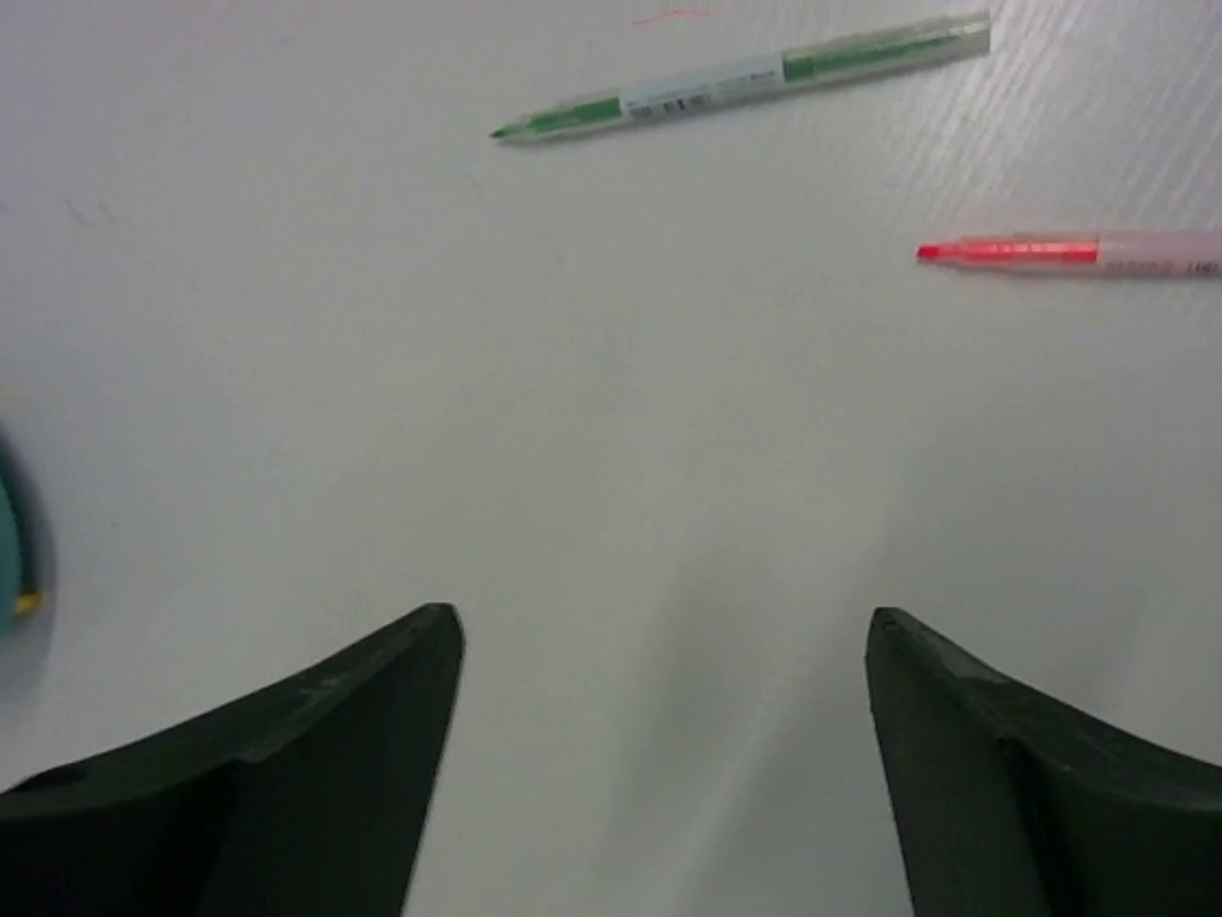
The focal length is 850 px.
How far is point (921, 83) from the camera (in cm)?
22.2
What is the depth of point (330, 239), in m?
0.29
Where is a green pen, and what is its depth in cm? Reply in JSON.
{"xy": [934, 42], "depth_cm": 21.9}
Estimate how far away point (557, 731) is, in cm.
31.2
